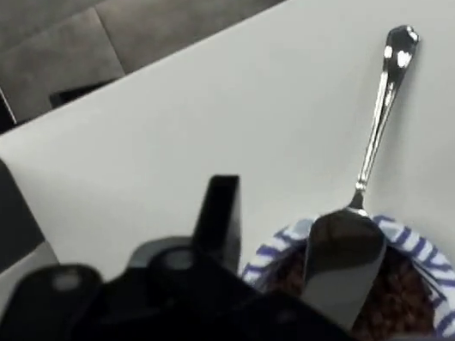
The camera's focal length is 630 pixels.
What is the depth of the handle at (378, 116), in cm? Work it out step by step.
Actual size ≈ 12.4 cm
Opposite edges: (350, 207), (407, 26)
Apparent size = √((407 - 350)² + (207 - 26)²) = 190 px
Depth = focal length × actual size / apparent size = 630 × 12.4 / 190 = 41.1 cm
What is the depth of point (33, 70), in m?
1.402
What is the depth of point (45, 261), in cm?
43.7
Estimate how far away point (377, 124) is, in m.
0.410
